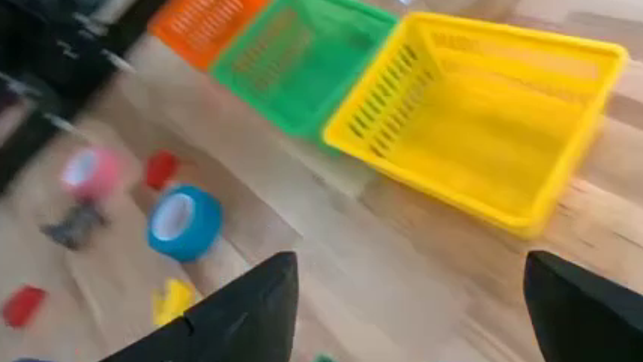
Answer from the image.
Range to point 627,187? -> 259 mm
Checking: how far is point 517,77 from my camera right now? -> 308 mm
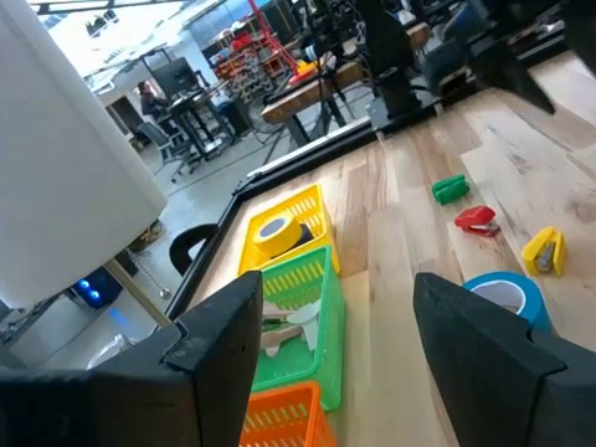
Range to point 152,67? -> 4327 mm
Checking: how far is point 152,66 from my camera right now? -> 4319 mm
